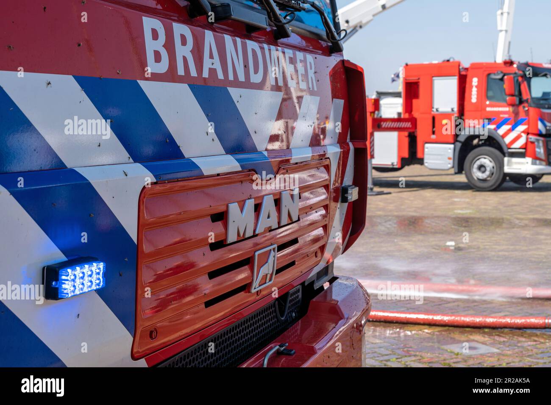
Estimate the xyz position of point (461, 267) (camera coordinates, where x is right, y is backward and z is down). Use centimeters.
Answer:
(211, -710, 74)

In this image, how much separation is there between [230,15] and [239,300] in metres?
1.04

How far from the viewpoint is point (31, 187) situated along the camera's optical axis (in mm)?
1449

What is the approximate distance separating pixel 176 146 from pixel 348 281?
189cm

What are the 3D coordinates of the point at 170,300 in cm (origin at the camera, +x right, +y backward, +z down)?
(-33, -197, 31)

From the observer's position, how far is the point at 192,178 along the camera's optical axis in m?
2.03

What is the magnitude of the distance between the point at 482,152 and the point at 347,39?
545cm

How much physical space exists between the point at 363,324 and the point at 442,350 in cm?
151

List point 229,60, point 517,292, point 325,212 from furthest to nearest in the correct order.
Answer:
point 517,292 → point 325,212 → point 229,60

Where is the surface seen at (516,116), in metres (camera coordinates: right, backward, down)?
(5.32, -13.88, -1.91)

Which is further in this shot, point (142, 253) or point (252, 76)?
point (252, 76)

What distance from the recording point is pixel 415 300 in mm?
5789

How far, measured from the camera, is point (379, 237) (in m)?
9.12

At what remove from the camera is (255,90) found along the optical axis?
246cm

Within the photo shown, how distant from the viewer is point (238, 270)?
2.32 meters

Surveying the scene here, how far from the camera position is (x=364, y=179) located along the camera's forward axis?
11.7ft

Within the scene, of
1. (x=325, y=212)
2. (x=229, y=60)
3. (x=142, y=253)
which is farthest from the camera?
(x=325, y=212)

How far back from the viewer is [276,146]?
2.64m

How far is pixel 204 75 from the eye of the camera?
84.6 inches

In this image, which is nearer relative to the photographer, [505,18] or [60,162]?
[60,162]

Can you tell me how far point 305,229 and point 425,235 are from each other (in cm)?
670

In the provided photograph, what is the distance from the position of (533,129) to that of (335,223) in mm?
11807

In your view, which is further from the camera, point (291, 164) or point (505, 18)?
point (505, 18)
